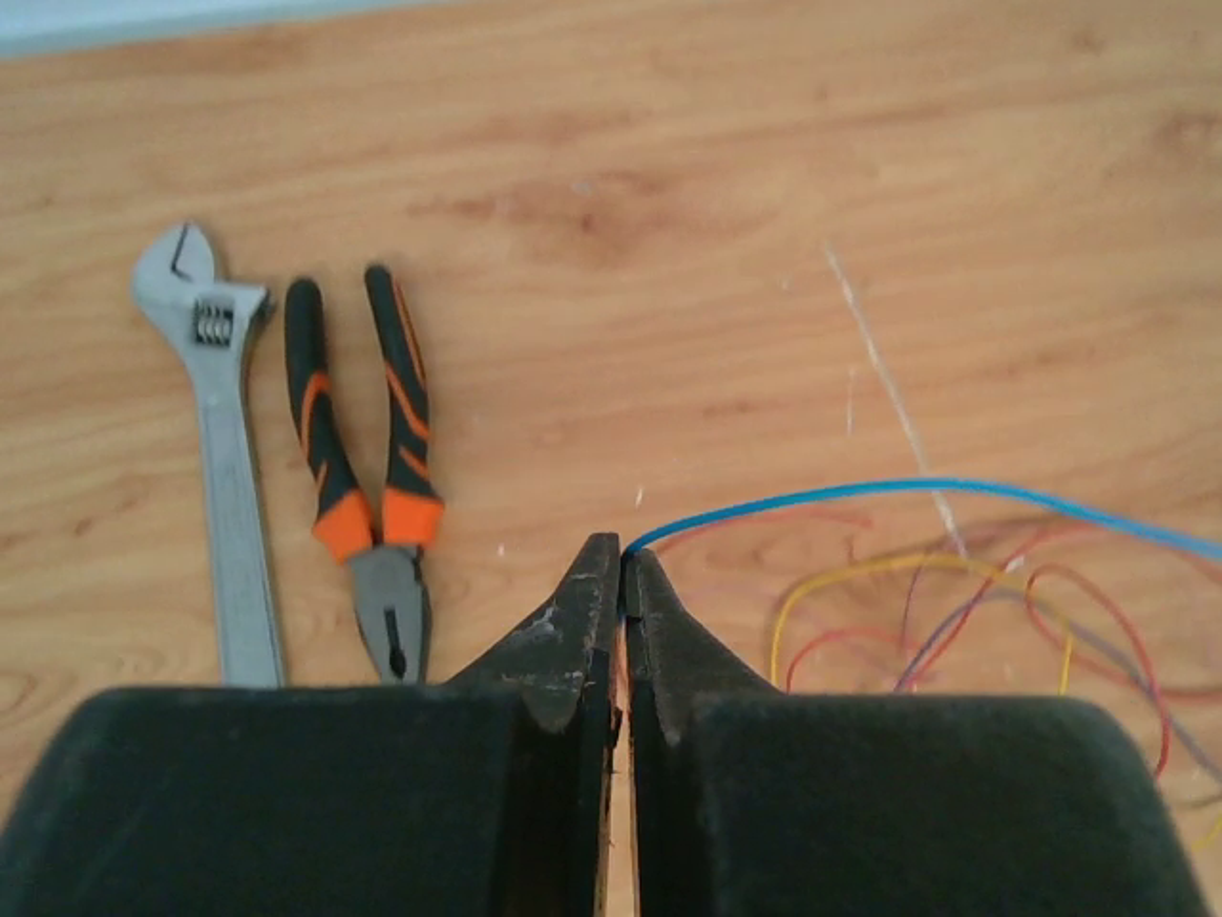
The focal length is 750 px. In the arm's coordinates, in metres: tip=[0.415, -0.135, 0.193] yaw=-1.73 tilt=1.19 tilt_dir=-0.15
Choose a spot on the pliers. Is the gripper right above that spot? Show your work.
Pliers: pixel (392, 597)
Spot straight below the gripper: (638, 637)
Gap right in the image: about -0.100 m
Gap up in the image: about 0.013 m
Image right, in the arm's axes = (cos(yaw), sin(yaw)) = (cos(-1.73), sin(-1.73)) = (-0.159, -0.987)
Image up, in the arm's axes = (-sin(yaw), cos(yaw)) = (0.987, -0.159)
Move = gap right * image right + gap up * image up = -0.100 * (-0.159, -0.987) + 0.013 * (0.987, -0.159) = (0.029, 0.097) m
New position = tip + move = (0.415, -0.135) + (0.029, 0.097) = (0.444, -0.038) m
Distance to move = sqrt(0.029^2 + 0.097^2) = 0.101 m
Lined up (within 0.02 m)? 0.101 >= 0.02, so no
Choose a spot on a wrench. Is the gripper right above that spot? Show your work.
Wrench: pixel (210, 316)
Spot straight below the gripper: (638, 637)
Gap right in the image: about -0.198 m
Gap up in the image: about 0.138 m
Image right, in the arm's axes = (cos(yaw), sin(yaw)) = (cos(-1.73), sin(-1.73)) = (-0.159, -0.987)
Image up, in the arm's axes = (-sin(yaw), cos(yaw)) = (0.987, -0.159)
Move = gap right * image right + gap up * image up = -0.198 * (-0.159, -0.987) + 0.138 * (0.987, -0.159) = (0.168, 0.173) m
New position = tip + move = (0.415, -0.135) + (0.168, 0.173) = (0.583, 0.038) m
Distance to move = sqrt(0.168^2 + 0.173^2) = 0.241 m
Lined up (within 0.02 m)? 0.241 >= 0.02, so no
